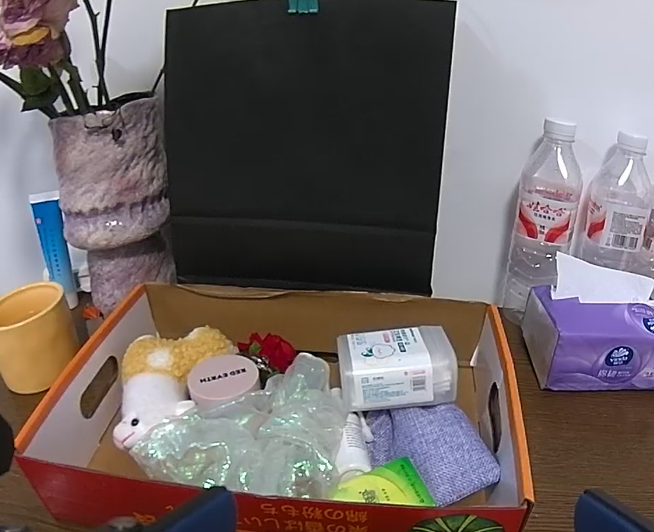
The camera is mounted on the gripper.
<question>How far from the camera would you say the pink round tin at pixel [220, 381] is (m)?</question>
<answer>0.375 meters</answer>
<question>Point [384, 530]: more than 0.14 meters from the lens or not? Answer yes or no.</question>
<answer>Yes</answer>
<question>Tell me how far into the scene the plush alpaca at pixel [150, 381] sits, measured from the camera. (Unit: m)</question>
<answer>0.378 meters</answer>
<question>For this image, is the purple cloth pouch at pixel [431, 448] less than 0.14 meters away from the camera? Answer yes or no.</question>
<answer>No</answer>
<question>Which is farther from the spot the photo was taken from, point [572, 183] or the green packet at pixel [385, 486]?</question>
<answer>Point [572, 183]</answer>
